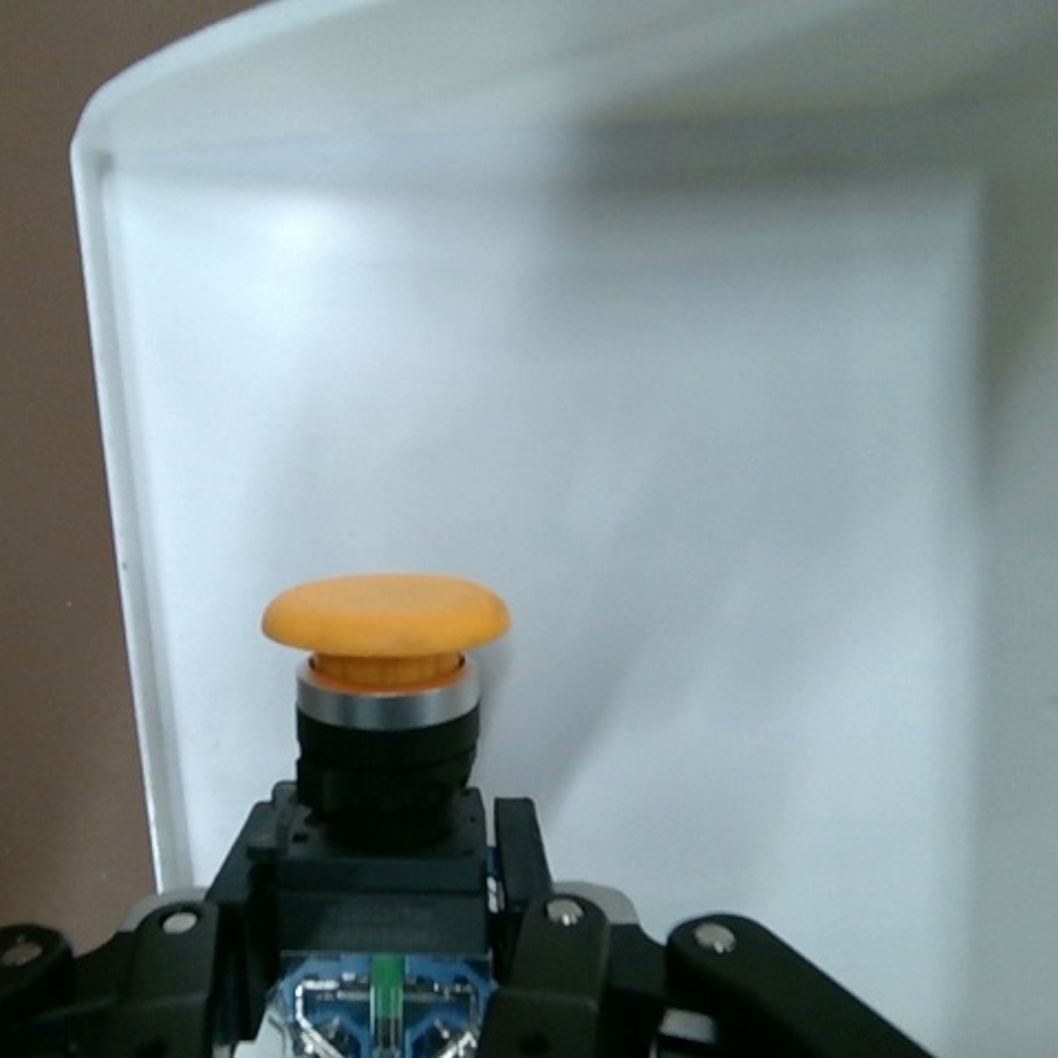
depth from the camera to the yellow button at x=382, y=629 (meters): 0.135
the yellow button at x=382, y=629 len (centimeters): 4.0
